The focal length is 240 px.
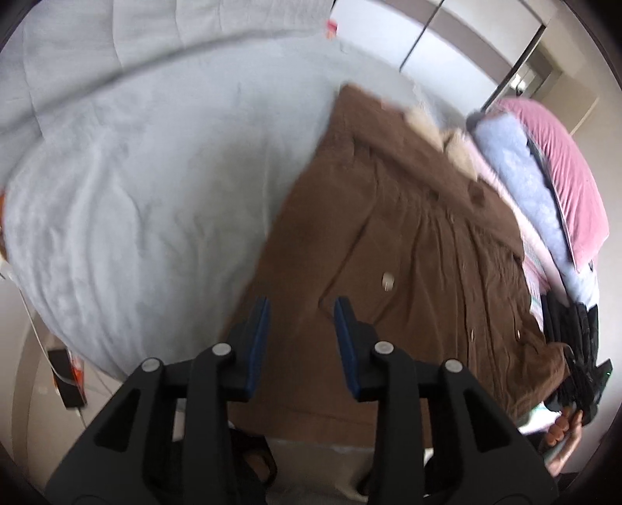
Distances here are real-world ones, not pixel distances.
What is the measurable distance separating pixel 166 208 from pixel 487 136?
31.51 inches

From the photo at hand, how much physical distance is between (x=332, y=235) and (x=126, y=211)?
0.212 metres

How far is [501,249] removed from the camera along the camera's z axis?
381mm

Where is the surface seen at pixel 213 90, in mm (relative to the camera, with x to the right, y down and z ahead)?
(-155, -272, 333)

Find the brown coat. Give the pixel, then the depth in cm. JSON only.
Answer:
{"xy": [408, 252], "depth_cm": 27.1}

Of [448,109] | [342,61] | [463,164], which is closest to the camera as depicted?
[463,164]

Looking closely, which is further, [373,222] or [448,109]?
[448,109]

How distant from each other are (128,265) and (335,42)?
1409mm

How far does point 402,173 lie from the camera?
35.5cm

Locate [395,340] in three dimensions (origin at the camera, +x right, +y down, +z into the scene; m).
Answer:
(0.088, 0.090, 0.200)

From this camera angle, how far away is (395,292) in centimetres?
23.2

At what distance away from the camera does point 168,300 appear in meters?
0.175

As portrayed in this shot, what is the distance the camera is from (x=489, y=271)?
319mm

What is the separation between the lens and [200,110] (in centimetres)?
30.0

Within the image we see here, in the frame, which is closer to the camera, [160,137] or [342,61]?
[160,137]

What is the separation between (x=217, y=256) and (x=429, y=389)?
0.644 ft

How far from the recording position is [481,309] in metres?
0.260

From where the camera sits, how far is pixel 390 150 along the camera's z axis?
0.350m
